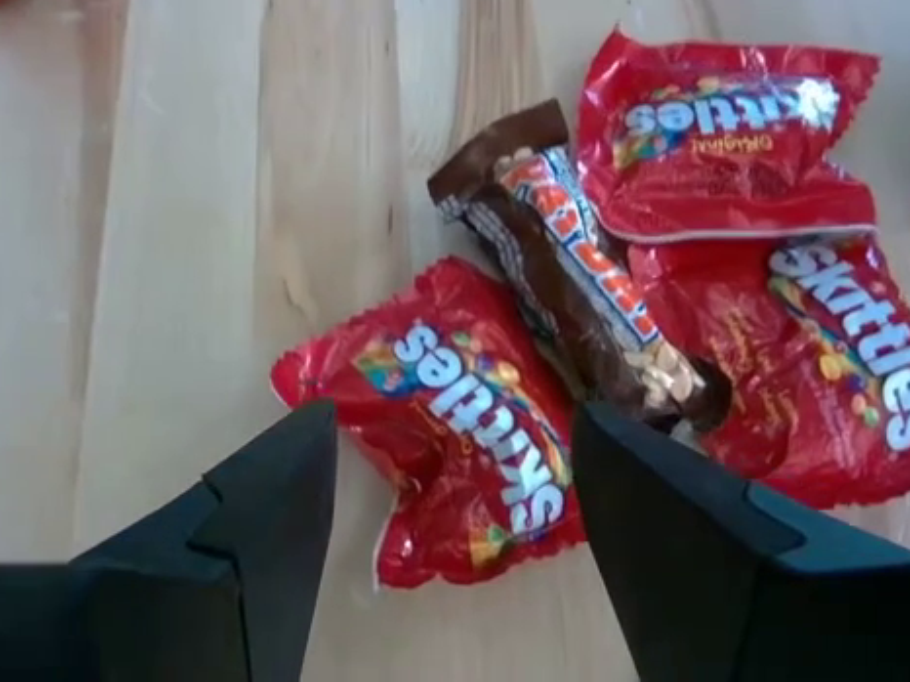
Prompt: Quick check: fingertips to the brown Payday bar at (504,186), along the approach axis, how far?
Response: Still 65 mm.

Prompt: State the lateral offset of the red packet at (432,370) with respect to the gripper tips.
Response: Best guess: 5 mm left.

Prompt: In the wrist cam, what up/down offset separates the end effector's pointing axis from the brown Payday bar at (504,186)?
Response: It's 33 mm up.

Prompt: Suppose you drive the end effector forward by 66 mm. Would you still come up short of the red packet at (432,370)? Write 1 for yes and 0 for no.
Response: 0

